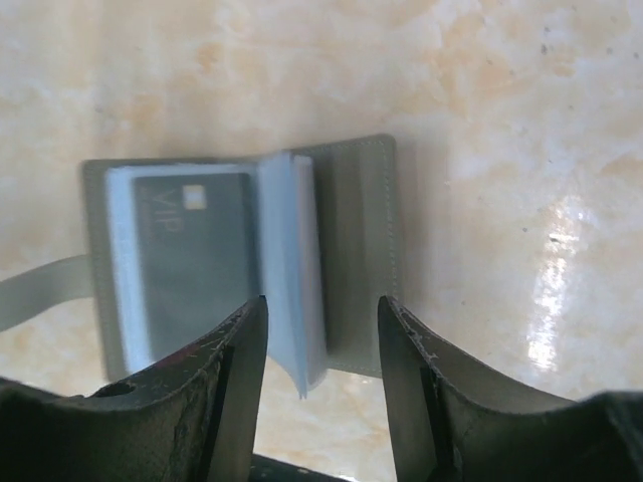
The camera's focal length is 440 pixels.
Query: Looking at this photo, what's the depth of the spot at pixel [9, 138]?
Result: roughly 26.3 centimeters
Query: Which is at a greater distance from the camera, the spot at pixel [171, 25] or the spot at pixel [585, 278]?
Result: the spot at pixel [171, 25]
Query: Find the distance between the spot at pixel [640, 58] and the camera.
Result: roughly 17.0 centimeters
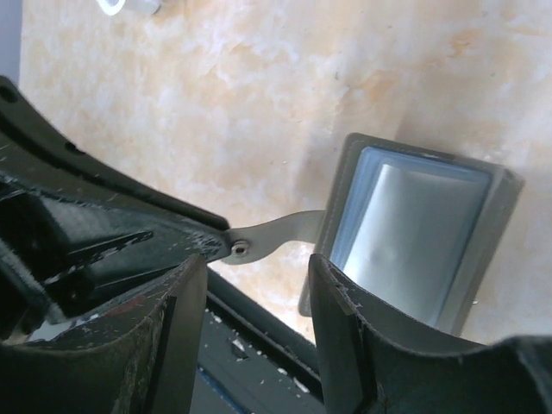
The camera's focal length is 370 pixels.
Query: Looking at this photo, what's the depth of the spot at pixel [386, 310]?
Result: roughly 8.9 centimeters
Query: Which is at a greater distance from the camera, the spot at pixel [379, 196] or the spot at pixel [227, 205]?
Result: the spot at pixel [227, 205]
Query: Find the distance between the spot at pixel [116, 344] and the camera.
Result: roughly 6.3 centimeters
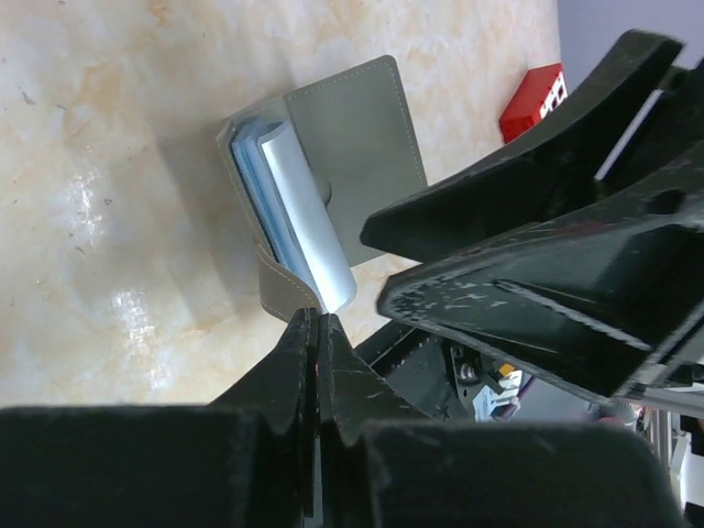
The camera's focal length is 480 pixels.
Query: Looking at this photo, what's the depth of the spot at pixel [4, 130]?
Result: roughly 16.0 centimeters
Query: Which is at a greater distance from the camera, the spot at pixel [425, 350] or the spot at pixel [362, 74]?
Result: the spot at pixel [425, 350]
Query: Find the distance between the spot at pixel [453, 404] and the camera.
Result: roughly 41.5 centimeters
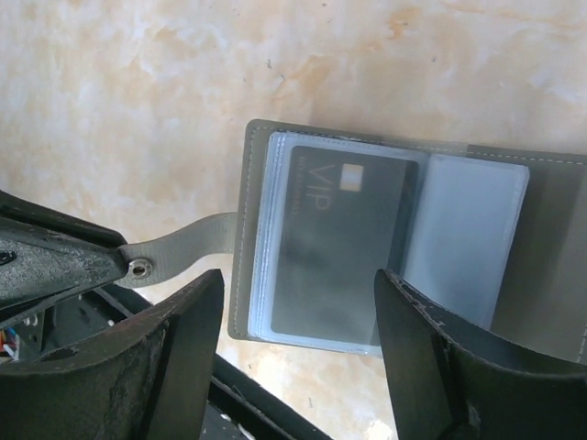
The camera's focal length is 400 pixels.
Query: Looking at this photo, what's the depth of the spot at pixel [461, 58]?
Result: roughly 15.9 centimeters
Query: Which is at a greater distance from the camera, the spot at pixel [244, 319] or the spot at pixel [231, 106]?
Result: the spot at pixel [231, 106]
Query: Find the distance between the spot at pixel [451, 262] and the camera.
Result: roughly 13.9 centimeters
